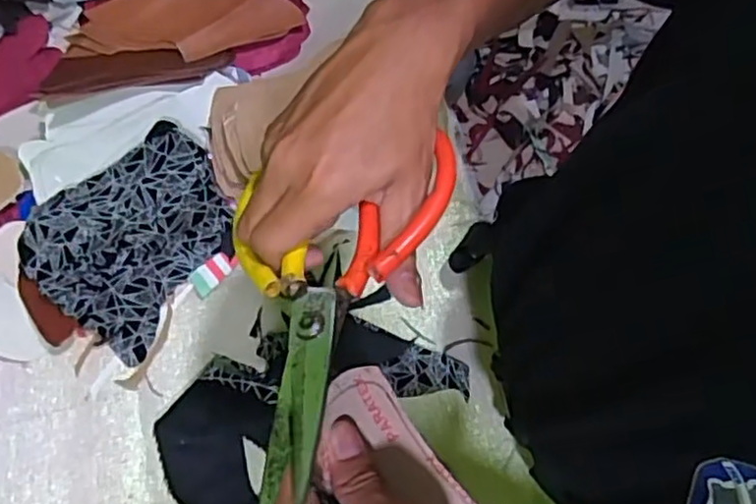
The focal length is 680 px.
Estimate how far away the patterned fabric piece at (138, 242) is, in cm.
59.1
